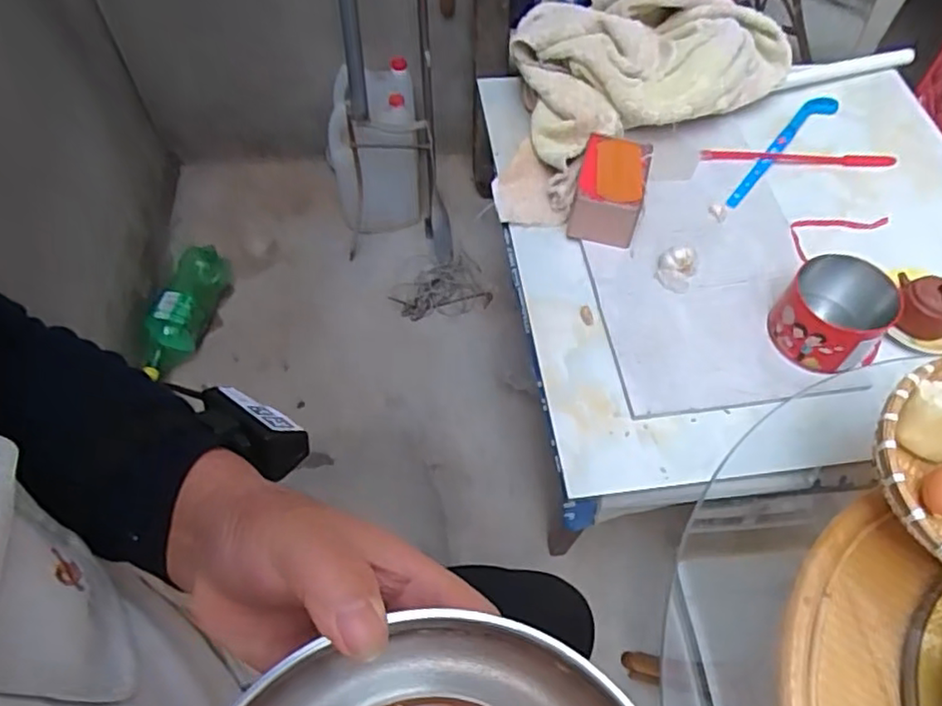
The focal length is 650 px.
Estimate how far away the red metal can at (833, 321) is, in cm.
85.3
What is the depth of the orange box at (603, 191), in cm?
94.7
